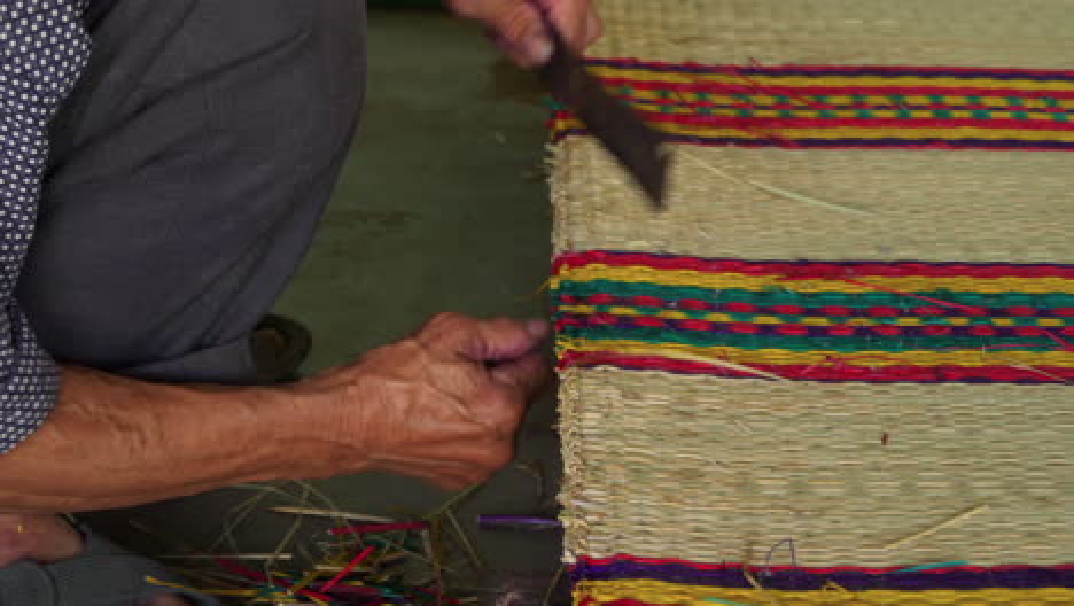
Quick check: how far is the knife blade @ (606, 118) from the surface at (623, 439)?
The distance from the knife blade @ (606, 118) to the surface at (623, 439) is 251 mm.
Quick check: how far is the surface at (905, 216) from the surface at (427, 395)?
The distance from the surface at (905, 216) to the surface at (427, 395) is 374 mm.
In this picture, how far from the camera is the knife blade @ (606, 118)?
From where the picture was taken, the knife blade @ (606, 118) is about 1181 mm away.
